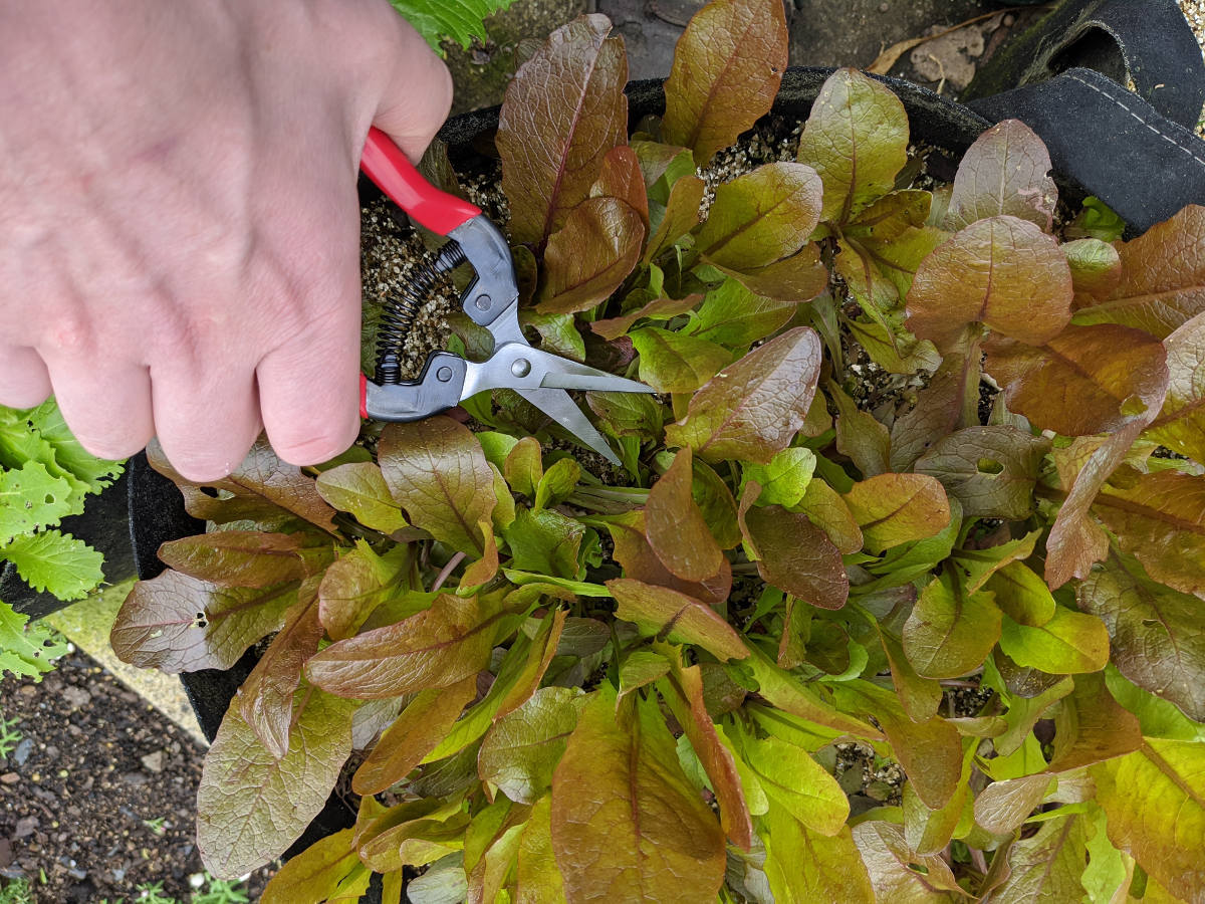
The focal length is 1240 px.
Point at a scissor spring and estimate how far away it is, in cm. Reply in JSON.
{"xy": [409, 312], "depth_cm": 36.2}
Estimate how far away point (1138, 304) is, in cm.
32.9
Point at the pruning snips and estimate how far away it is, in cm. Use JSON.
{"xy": [478, 306], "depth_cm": 32.8}
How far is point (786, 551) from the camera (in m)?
0.304
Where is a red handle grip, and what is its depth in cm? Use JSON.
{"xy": [411, 186], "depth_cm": 31.6}
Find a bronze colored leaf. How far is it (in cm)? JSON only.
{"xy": [561, 126], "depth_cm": 32.5}
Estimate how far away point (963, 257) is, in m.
0.294
